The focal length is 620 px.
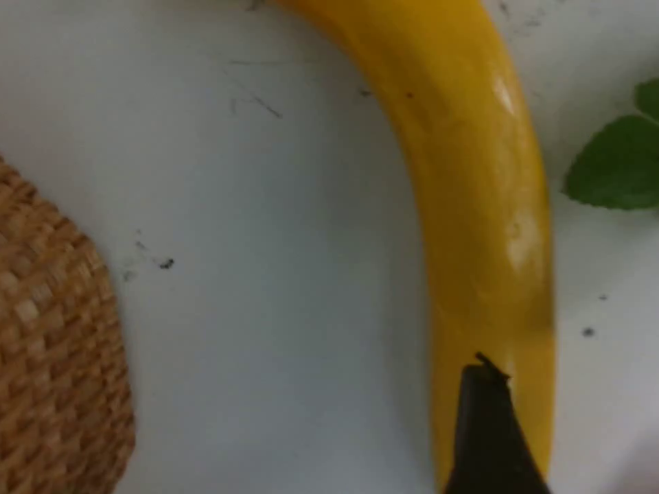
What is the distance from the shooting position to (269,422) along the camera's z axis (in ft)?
0.609

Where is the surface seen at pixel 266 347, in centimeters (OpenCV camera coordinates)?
(-1.8, 3.0, 18.4)

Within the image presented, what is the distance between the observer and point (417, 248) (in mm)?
173

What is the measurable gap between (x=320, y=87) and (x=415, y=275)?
0.193 ft

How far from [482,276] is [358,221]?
47 millimetres

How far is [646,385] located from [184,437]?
13.5 cm

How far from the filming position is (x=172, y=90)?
0.179 metres

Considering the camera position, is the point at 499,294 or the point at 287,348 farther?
the point at 287,348

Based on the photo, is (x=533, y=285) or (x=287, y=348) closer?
(x=533, y=285)

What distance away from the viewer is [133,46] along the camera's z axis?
0.179 meters

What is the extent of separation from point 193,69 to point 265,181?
37 mm

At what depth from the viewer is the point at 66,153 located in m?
0.183

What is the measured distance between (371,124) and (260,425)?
94mm

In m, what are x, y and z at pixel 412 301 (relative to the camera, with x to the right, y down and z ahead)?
(0.023, 0.016, 0.175)

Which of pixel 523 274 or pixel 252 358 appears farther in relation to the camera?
pixel 252 358

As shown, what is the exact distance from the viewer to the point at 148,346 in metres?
0.189

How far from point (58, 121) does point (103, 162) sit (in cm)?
1.7

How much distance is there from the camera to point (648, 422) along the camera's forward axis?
16.9 centimetres

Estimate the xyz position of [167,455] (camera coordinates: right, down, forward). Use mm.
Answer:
(-49, 63, 191)

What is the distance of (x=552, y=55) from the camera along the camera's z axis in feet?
0.501

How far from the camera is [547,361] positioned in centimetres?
14.6
